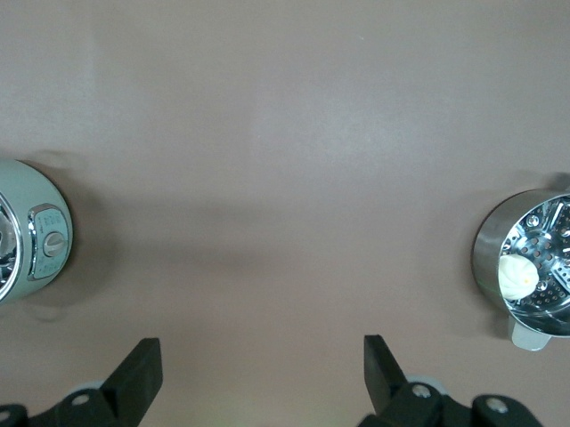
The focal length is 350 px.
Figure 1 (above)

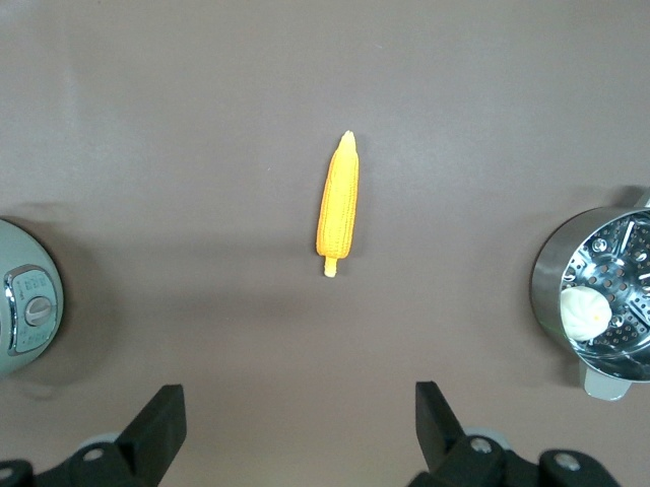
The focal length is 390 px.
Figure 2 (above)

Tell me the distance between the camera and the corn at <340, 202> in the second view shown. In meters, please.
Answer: 0.545m.
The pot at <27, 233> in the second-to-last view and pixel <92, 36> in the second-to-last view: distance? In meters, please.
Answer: 0.341m.
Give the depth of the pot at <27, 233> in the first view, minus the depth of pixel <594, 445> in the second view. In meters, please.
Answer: -0.122m.
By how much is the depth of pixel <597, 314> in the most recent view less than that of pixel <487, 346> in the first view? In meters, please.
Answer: 0.087m.
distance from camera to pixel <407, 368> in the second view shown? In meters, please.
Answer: 0.620m.
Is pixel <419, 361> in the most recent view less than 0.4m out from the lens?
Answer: No.
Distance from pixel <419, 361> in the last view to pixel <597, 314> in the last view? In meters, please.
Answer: 0.263m.
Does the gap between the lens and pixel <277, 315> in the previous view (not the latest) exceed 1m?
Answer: No.
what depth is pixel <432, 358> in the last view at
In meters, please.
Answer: 0.616m.
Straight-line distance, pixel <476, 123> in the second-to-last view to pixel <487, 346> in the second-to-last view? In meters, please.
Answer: 0.414m.
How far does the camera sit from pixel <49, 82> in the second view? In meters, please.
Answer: 0.577m.
